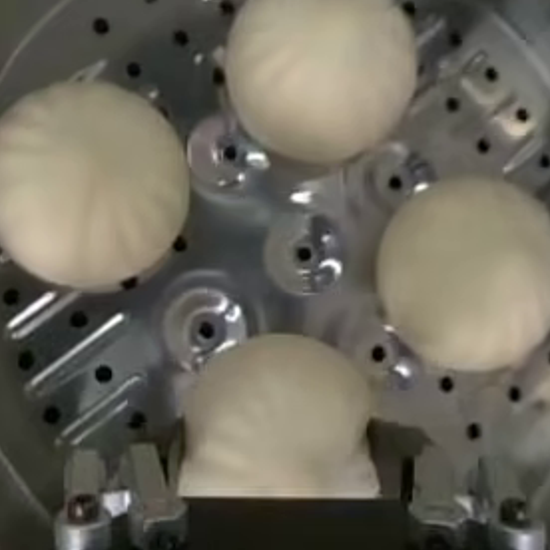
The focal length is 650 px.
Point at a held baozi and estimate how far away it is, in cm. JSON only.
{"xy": [275, 417], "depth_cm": 22.2}
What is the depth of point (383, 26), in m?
0.238
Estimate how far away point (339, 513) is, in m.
0.157
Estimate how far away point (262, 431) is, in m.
0.221
